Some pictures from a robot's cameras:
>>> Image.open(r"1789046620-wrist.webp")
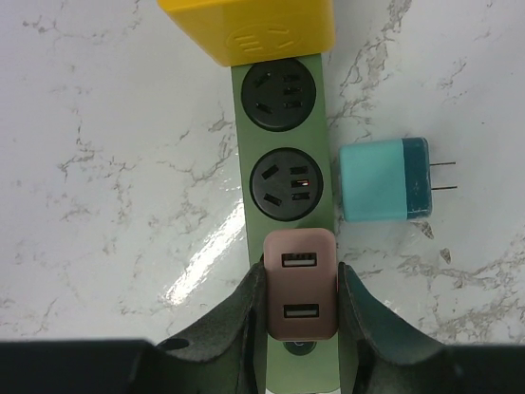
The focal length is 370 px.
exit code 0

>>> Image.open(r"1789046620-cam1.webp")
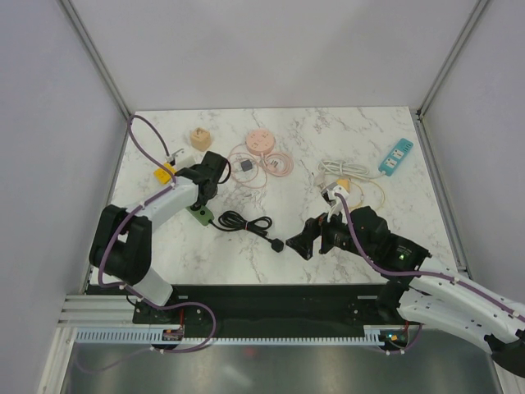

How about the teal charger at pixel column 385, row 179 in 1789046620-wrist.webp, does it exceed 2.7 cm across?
yes

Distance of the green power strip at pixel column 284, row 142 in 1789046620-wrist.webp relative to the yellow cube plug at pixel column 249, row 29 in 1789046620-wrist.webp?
5.5 cm

